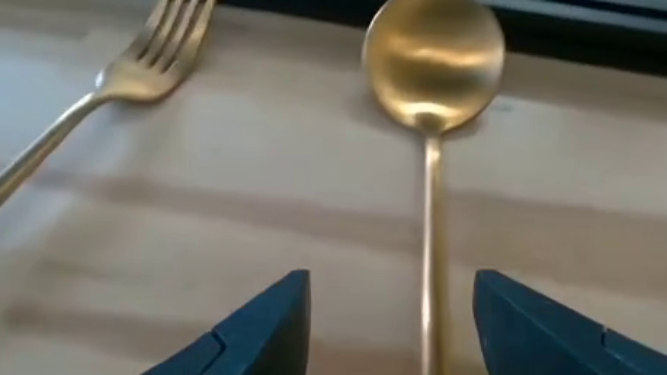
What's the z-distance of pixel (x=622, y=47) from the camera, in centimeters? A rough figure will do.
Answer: The camera is 18 cm from pixel (x=622, y=47).
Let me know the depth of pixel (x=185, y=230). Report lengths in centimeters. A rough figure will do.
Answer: The depth is 15 cm.
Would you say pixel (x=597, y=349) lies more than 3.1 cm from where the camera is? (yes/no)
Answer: yes
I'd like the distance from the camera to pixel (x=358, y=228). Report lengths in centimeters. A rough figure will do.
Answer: Its depth is about 15 cm.
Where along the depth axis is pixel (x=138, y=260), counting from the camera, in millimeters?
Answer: The depth is 141 mm.
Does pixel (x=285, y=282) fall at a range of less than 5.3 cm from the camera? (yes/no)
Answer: no
